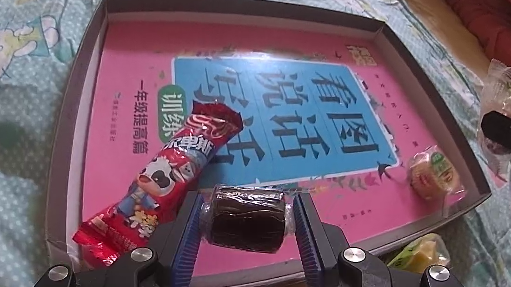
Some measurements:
In a vertically flipped version of this photo, is the small round candy at (x=432, y=178) on the left or right?
Right

If the image were rotated 180 degrees, which side of the small round candy at (x=432, y=178) would the dark wrapped cake be on, left or right?
Right

